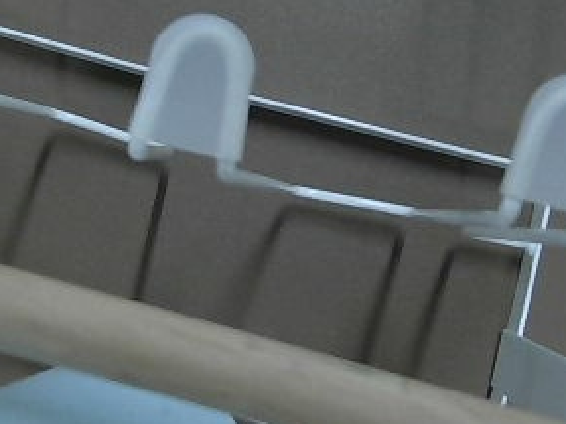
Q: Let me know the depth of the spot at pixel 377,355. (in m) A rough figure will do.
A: 0.32 m.
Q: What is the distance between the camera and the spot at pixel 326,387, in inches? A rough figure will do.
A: 6 in.
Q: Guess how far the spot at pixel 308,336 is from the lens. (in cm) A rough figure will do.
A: 32 cm.
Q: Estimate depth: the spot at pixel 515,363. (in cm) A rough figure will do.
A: 30 cm.
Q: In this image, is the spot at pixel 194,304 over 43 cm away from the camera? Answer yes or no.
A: No.
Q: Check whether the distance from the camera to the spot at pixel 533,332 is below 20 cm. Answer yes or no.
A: No.
